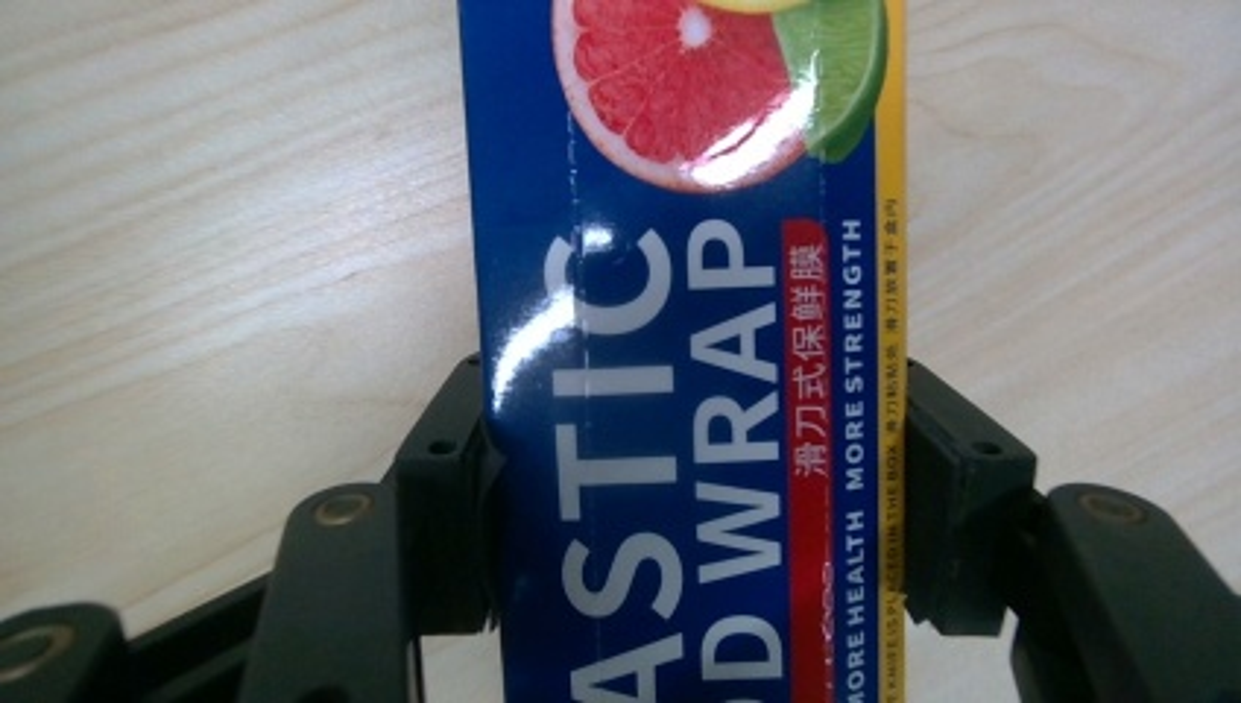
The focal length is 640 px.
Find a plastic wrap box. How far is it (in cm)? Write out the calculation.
Location: (689, 364)
Opposite edges: (480, 355), (904, 346)
Size in the image = √((904 - 480)² + (355 - 346)²) = 424 px
True size ≈ 5.3 cm
Distance = focal length · true size / size in the image = 640 · 5.3 / 424 = 8.0 cm
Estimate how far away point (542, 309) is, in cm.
7.9
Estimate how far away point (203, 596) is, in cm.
12.4
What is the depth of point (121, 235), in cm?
11.3
